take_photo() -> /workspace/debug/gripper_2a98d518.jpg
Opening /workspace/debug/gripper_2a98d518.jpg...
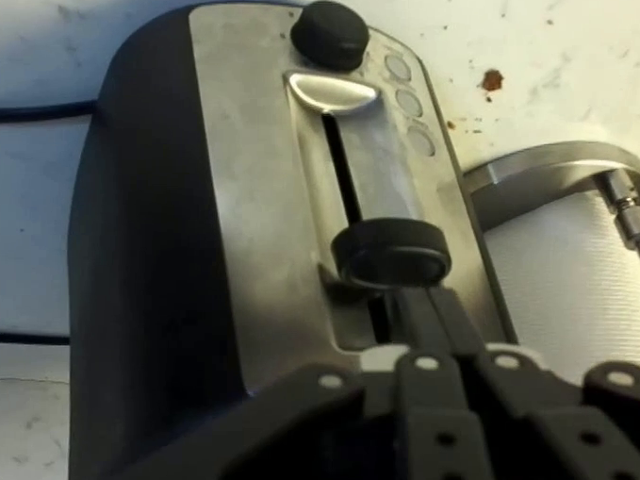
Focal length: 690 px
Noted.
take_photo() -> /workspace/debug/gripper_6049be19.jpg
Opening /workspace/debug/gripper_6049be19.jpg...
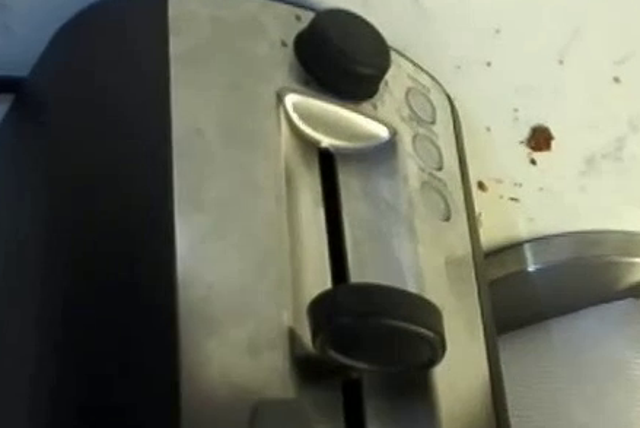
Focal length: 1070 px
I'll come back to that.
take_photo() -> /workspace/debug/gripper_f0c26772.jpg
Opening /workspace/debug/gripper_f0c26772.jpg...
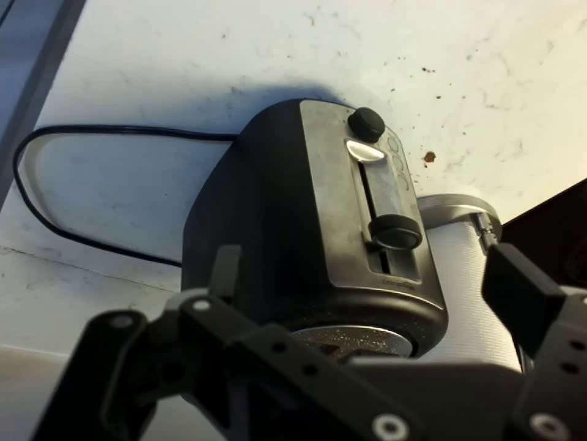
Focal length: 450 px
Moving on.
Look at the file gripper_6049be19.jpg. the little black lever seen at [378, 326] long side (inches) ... 1.3
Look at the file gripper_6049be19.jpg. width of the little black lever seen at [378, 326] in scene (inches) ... 0.9
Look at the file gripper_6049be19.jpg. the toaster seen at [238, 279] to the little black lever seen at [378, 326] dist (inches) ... 1.5
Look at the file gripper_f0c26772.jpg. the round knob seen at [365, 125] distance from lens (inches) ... 13.1
